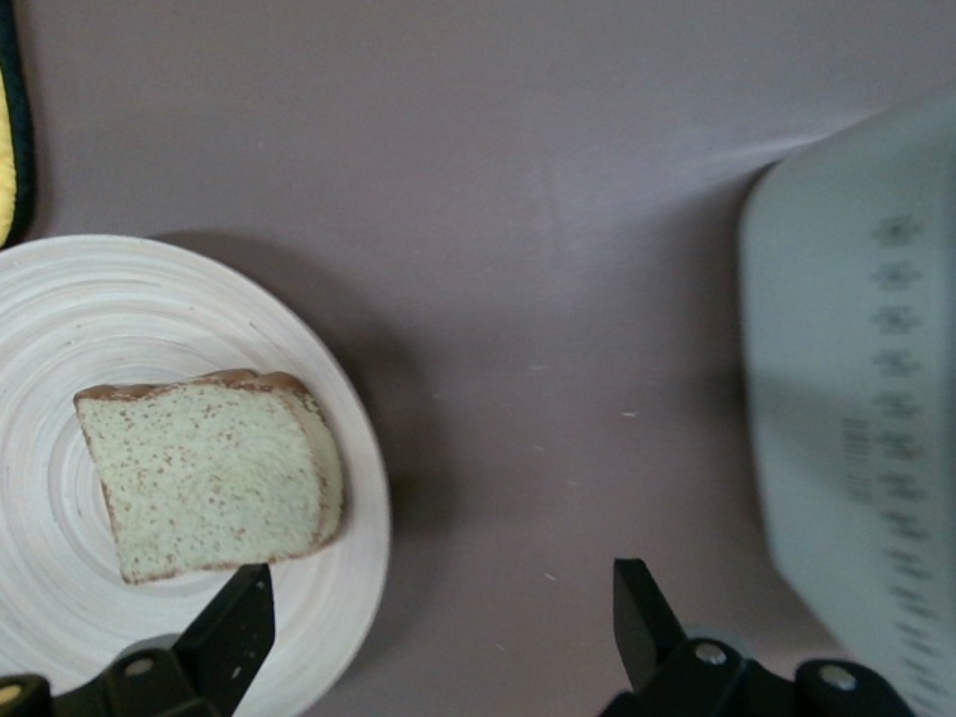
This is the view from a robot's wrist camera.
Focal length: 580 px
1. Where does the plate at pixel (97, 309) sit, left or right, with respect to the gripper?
Should be left.
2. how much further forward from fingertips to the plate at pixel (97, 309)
About 16.0 cm, forward only.
